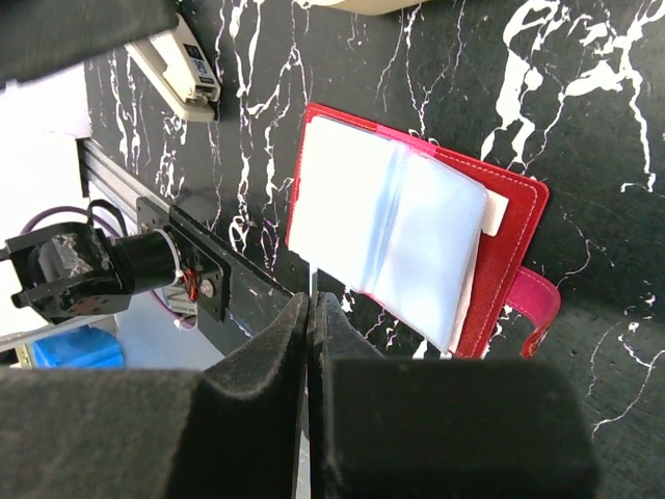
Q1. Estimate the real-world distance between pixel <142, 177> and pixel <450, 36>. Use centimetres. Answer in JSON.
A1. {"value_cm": 41.0}

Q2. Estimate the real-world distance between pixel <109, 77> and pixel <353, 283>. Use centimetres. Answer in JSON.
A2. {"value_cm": 43.3}

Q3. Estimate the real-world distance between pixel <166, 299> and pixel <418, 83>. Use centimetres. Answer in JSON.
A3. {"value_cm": 42.7}

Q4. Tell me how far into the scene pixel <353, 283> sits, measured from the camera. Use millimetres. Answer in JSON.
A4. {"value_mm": 257}

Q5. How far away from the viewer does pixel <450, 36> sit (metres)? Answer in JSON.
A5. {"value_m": 0.193}

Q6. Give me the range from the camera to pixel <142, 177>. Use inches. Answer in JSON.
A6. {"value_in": 19.2}

